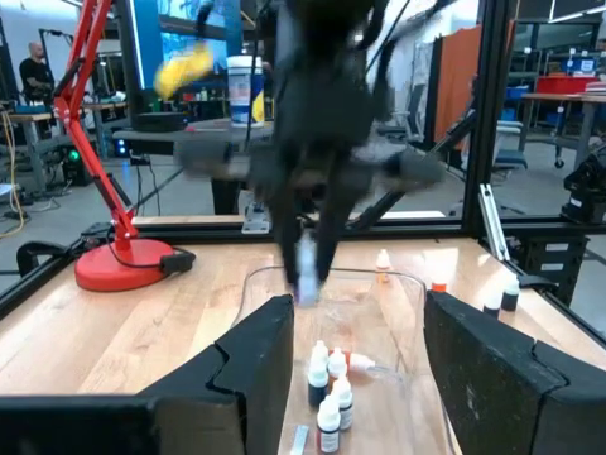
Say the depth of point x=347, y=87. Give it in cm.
It's roughly 23 centimeters from the lens.

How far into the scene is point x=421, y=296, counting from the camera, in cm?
Maybe 56 centimeters.

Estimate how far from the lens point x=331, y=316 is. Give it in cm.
It's 52 centimeters away.

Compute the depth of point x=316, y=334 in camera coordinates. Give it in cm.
About 48 centimeters.

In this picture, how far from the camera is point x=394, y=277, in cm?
Roughly 62 centimeters from the viewpoint.

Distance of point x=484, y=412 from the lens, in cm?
7 centimeters.

